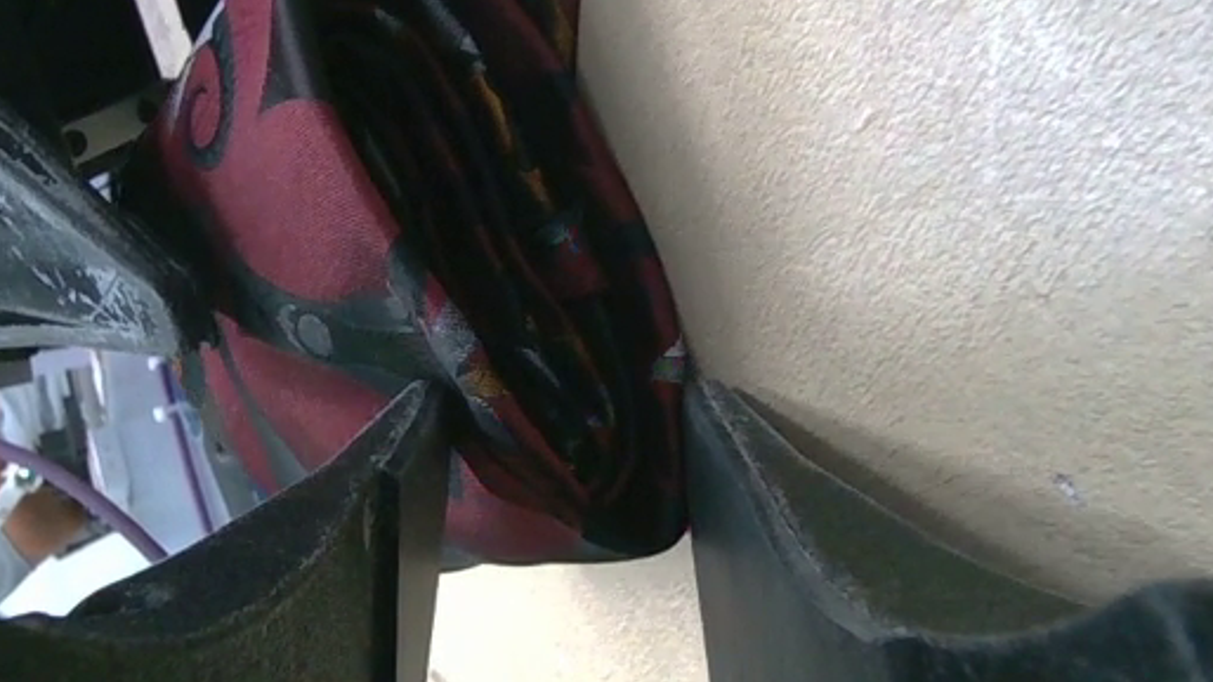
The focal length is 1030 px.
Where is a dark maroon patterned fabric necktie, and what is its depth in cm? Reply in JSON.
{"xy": [374, 152], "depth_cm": 14.2}
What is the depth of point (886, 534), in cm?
8.8
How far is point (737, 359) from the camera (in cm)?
14.4
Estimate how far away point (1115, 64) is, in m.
0.090
